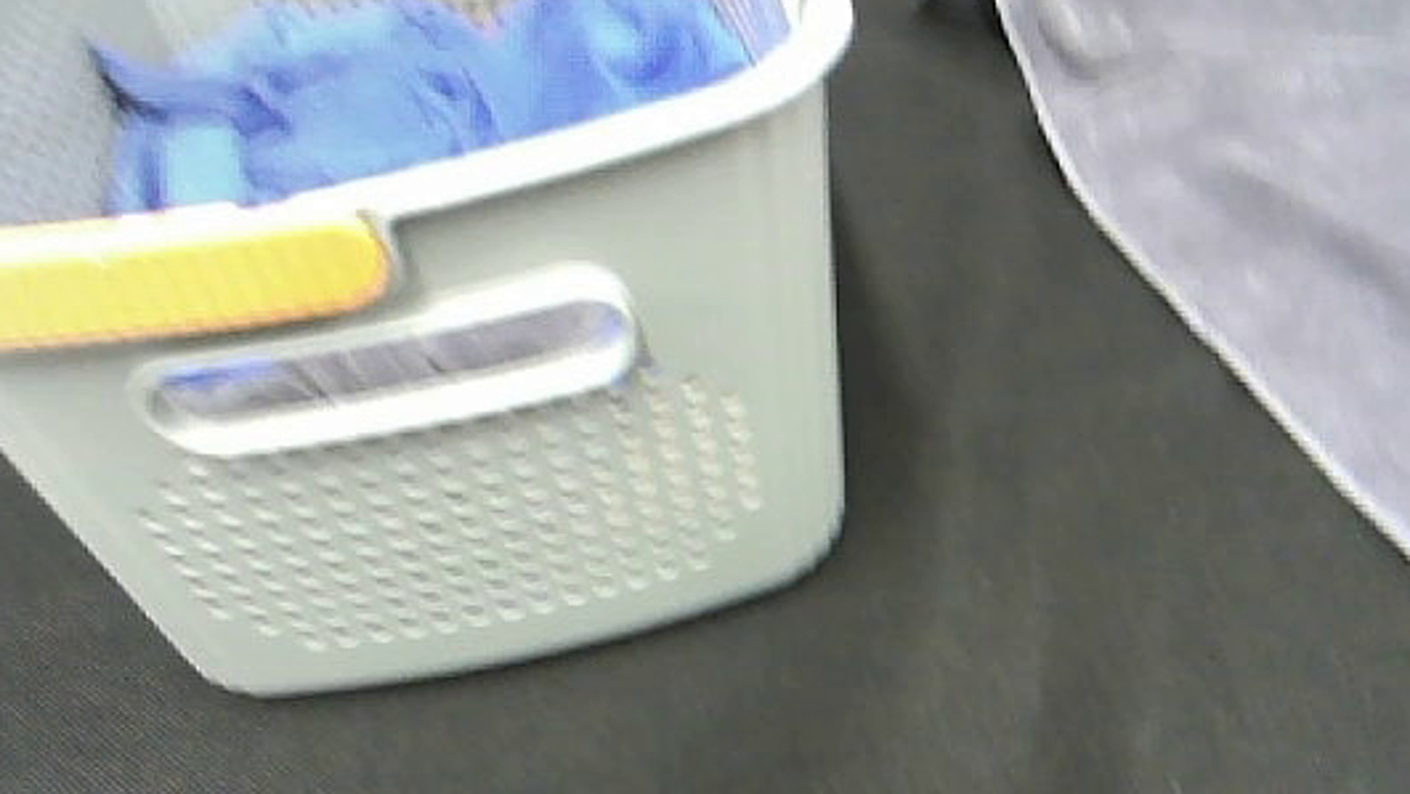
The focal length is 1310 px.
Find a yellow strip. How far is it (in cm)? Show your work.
Location: (219, 266)
Edges: (173, 211), (185, 333)
Size in pixels = √((185 - 173)² + (333 - 211)²) = 123 px
Actual size ≈ 2.6 cm
Distance from the camera = focal length · actual size / size in pixels = 1310 · 2.6 / 123 = 27.7 cm
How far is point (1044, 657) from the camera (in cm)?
42.8
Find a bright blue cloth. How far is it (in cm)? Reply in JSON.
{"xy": [296, 104], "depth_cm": 52.8}
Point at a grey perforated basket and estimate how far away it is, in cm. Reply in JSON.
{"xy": [572, 439], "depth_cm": 36.2}
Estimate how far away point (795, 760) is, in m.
0.411
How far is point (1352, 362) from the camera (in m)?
0.500
